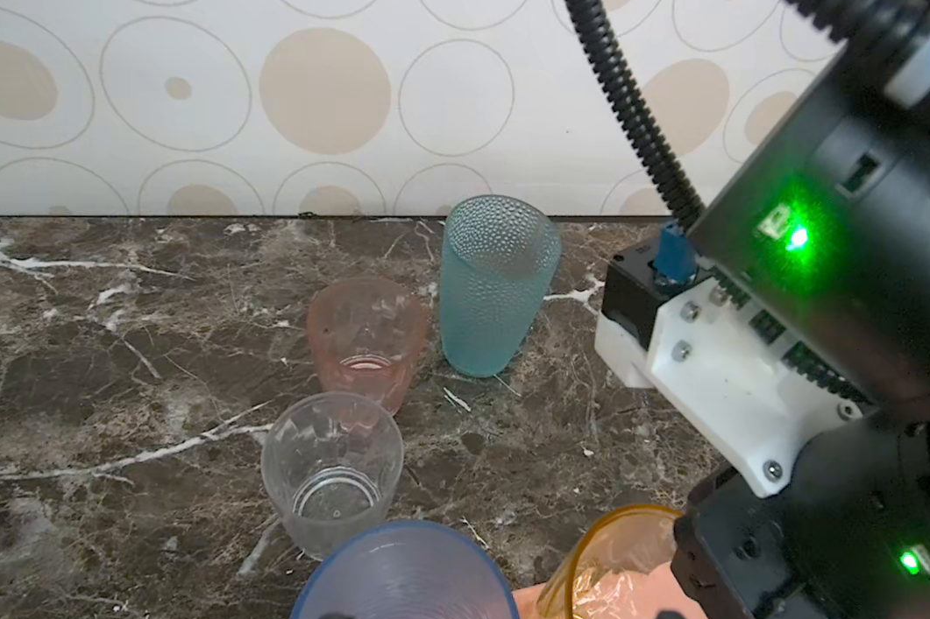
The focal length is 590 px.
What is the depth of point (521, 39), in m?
0.498
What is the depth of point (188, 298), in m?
0.454
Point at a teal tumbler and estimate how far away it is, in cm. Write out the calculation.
Position in the image: (500, 255)
Edge pixels: (489, 374), (507, 196)
Size in the image = √((507 - 489)² + (374 - 196)²) = 179 px
Actual size ≈ 12.6 cm
Distance = focal length · actual size / size in the image = 590 · 12.6 / 179 = 41.5 cm
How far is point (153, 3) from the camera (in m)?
0.417
